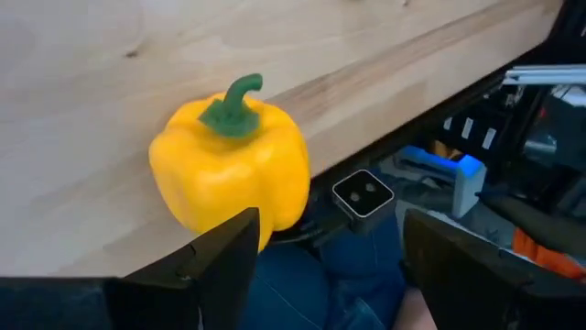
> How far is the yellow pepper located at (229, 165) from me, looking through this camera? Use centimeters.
Maybe 12.9 cm.
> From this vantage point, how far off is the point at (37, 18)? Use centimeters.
The depth is 11.7 cm.
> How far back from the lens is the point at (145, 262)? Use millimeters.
211 mm from the camera.
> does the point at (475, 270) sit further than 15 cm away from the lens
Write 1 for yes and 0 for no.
0
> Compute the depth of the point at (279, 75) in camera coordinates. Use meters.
I'd say 0.195 m.
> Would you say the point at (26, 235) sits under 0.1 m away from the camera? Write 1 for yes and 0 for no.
0
